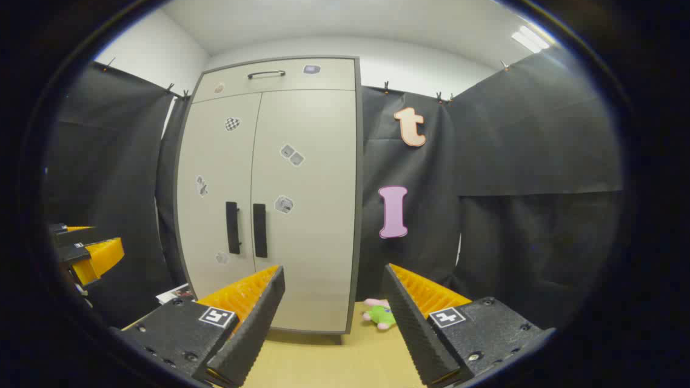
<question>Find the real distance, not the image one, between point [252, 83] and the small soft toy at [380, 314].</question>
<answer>1.047m</answer>
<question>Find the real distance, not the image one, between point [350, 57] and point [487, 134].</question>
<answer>0.819m</answer>
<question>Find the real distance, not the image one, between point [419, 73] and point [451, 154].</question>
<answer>0.752m</answer>
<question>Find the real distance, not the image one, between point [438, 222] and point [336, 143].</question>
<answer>0.884m</answer>
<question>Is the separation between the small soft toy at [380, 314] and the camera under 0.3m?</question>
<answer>no</answer>
